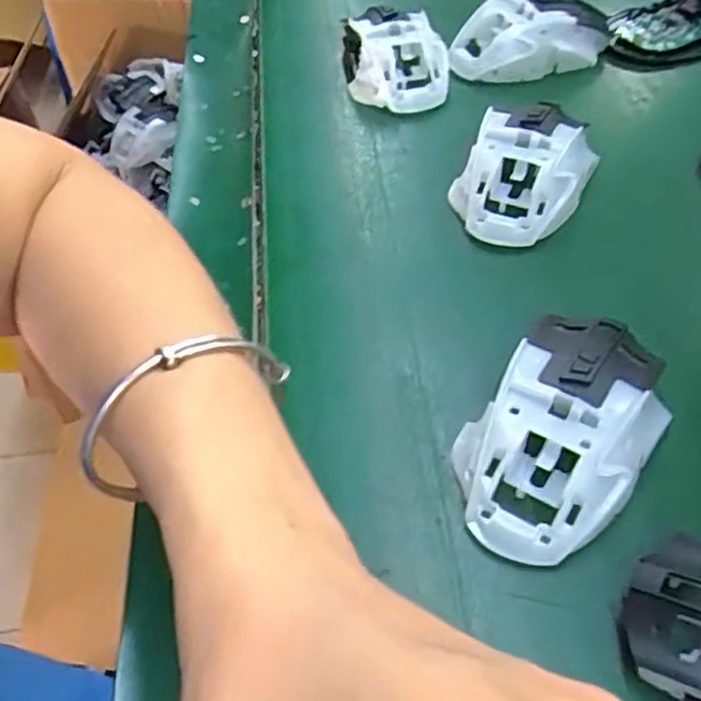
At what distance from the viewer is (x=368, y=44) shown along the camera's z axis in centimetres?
44.7

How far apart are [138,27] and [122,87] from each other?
0.08 meters

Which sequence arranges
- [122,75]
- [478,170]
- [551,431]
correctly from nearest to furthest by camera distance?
[551,431] → [478,170] → [122,75]

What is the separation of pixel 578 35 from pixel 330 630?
45.5 cm

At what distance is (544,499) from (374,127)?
0.906 ft

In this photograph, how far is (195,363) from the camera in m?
0.20

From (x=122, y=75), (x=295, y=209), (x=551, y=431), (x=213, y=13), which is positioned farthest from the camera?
(x=122, y=75)

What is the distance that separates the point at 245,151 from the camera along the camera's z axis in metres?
0.44

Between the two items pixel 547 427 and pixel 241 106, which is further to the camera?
pixel 241 106

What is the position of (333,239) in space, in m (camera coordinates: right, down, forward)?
(-0.009, -0.062, 0.389)

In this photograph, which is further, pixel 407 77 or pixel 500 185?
pixel 407 77

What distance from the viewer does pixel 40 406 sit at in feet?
3.82

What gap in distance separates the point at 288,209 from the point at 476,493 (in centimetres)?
21.7

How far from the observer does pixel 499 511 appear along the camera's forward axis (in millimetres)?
262

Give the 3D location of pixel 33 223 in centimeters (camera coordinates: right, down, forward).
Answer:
(-11.4, -4.6, 25.1)

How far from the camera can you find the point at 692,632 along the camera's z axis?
0.22m

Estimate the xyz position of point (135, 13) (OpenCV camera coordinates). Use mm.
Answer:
(-285, -447, 923)

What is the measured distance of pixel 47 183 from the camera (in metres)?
0.26

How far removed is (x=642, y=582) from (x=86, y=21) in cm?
101.9

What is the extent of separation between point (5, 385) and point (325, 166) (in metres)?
0.98

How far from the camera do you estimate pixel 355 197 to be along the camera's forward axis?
1.300ft

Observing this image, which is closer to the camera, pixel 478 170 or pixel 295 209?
pixel 478 170

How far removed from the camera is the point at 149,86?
93.9 centimetres
